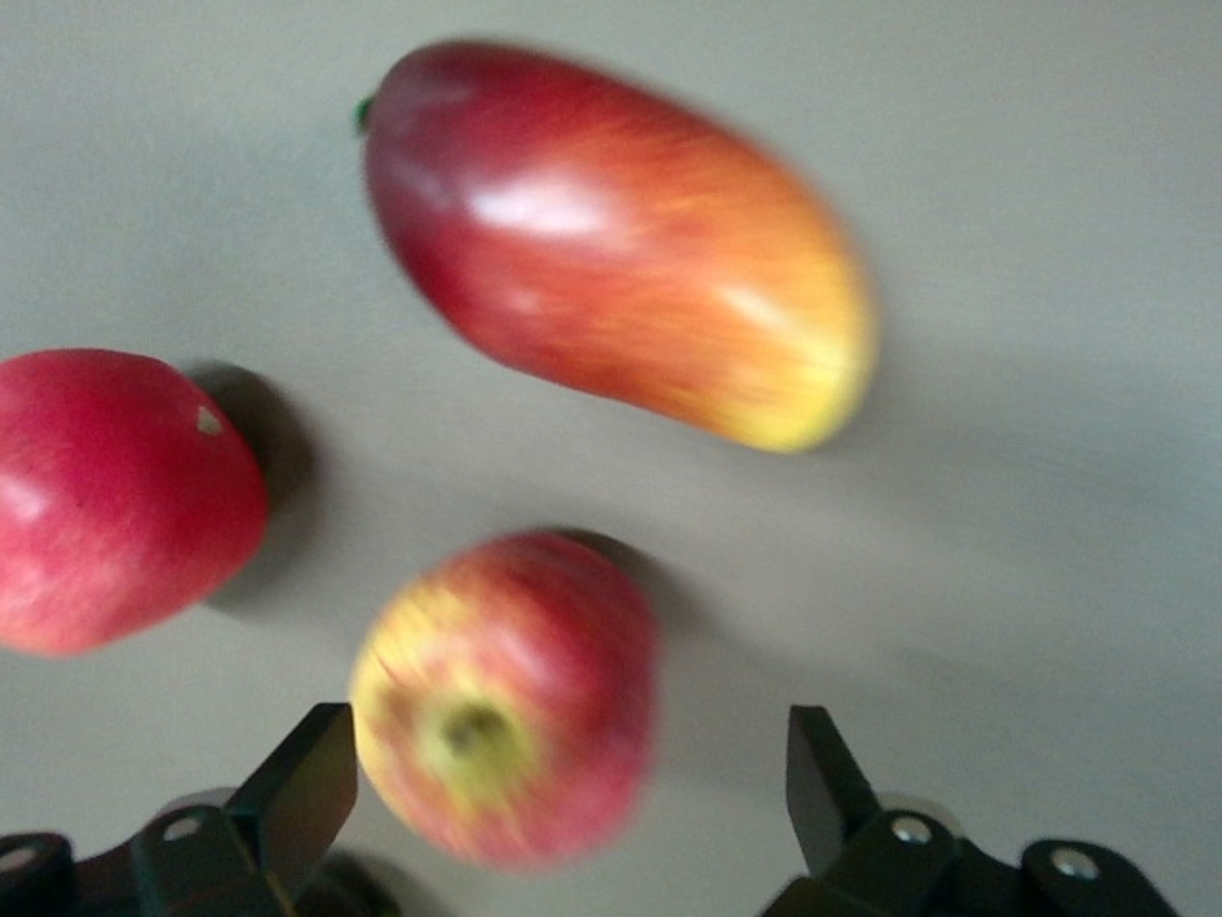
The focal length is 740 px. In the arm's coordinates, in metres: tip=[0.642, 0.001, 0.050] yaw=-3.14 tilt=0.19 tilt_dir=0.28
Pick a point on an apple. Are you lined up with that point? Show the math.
Apple: at (506, 700)
Where the gripper would land: (570, 746)
Error right in the picture ~ -0.011 m
Error up in the picture ~ 0.015 m
Picture right, in the arm's axes = (cos(yaw), sin(yaw)) = (cos(-3.14), sin(-3.14)) = (-1.000, -0.002)
Picture up, in the arm's axes = (-sin(yaw), cos(yaw)) = (0.002, -1.000)
Move = error right * picture right + error up * picture up = -0.011 * (-1.000, -0.002) + 0.015 * (0.002, -1.000) = (0.011, -0.015) m
New position = tip + move = (0.642, 0.001) + (0.011, -0.015) = (0.653, -0.014) m
Distance to move = sqrt(0.011**2 + (-0.015)**2) = 0.019 m
Lined up (within 0.02 m)? 0.019 < 0.02, so yes
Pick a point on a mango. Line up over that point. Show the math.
Mango: at (615, 237)
Where the gripper would land: (570, 746)
Error right in the picture ~ 0.012 m
Error up in the picture ~ 0.108 m
Picture right, in the arm's axes = (cos(yaw), sin(yaw)) = (cos(-3.14), sin(-3.14)) = (-1.000, -0.002)
Picture up, in the arm's axes = (-sin(yaw), cos(yaw)) = (0.002, -1.000)
Move = error right * picture right + error up * picture up = 0.012 * (-1.000, -0.002) + 0.108 * (0.002, -1.000) = (-0.012, -0.108) m
New position = tip + move = (0.642, 0.001) + (-0.012, -0.108) = (0.630, -0.107) m
Distance to move = sqrt((-0.012)**2 + (-0.108)**2) = 0.109 m
Lined up before moving (within 0.02 m)? 0.109 >= 0.02, so no
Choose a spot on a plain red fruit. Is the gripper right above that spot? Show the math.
Plain red fruit: at (109, 495)
Where the gripper would land: (570, 746)
Error right in the picture ~ -0.106 m
Error up in the picture ~ 0.056 m
Picture right, in the arm's axes = (cos(yaw), sin(yaw)) = (cos(-3.14), sin(-3.14)) = (-1.000, -0.002)
Picture up, in the arm's axes = (-sin(yaw), cos(yaw)) = (0.002, -1.000)
Move = error right * picture right + error up * picture up = -0.106 * (-1.000, -0.002) + 0.056 * (0.002, -1.000) = (0.106, -0.056) m
New position = tip + move = (0.642, 0.001) + (0.106, -0.056) = (0.748, -0.055) m
Distance to move = sqrt(0.106**2 + (-0.056)**2) = 0.120 m
Lined up (within 0.02 m)? 0.120 >= 0.02, so no
